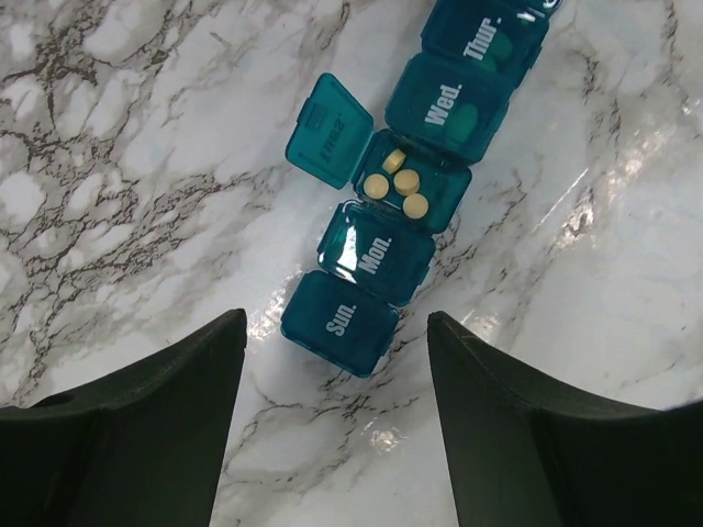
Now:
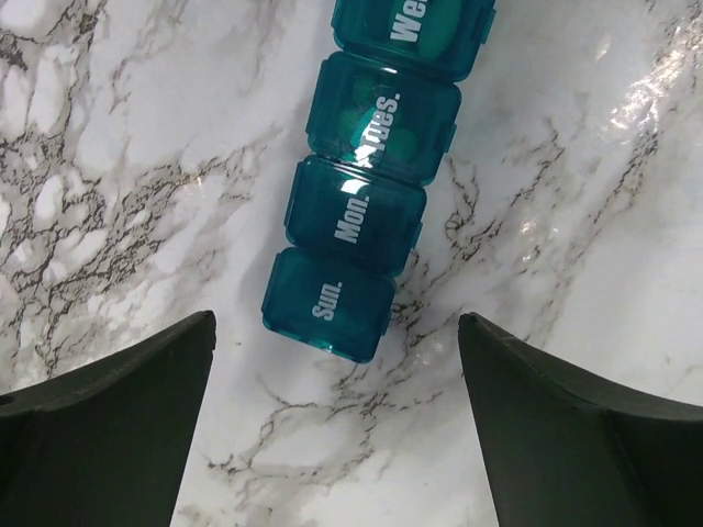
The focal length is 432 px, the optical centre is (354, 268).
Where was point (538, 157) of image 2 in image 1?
[507, 198]
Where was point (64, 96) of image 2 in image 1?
[124, 109]
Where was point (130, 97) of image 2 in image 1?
[182, 116]
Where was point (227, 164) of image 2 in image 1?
[256, 178]
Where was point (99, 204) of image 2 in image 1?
[132, 202]
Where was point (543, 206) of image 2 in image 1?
[509, 237]
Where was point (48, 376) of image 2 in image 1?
[36, 364]
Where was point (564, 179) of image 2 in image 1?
[525, 217]
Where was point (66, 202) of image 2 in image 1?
[101, 197]
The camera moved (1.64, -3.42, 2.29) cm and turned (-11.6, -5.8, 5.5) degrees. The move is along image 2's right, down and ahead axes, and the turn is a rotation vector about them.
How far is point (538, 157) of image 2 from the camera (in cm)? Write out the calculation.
In image 1: (507, 198)
Lens distortion: small
Corrected for the turn = (507, 198) rotated by (11.6, 5.8, -5.5) degrees = (557, 80)
Shift in y = 80 - 157 = -77 px
Pixels from centre = 80 - 268 = -188 px
Depth = (focal length · move down - pixels from centre · move ahead) / shift = (432 · (-3.42) - (-188) · 2.29) / (-77) = (-1477.44 - (-430.52)) / (-77) = -1046.92 / (-77) = 13.6 cm
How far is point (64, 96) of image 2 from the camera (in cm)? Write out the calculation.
In image 1: (124, 109)
Lens distortion: small
Corrected for the turn = (124, 109) rotated by (11.6, 5.8, -5.5) degrees = (140, 35)
Shift in x = 140 - 64 = 76 px
Pixels from centre = 140 - 354 = -214 px
Depth = (focal length · move right - pixels from centre · move ahead) / shift = (432 · 1.64 - (-214) · 2.29) / 76 = (708.48 - (-490.06)) / 76 = 1198.54 / 76 = 15.8 cm
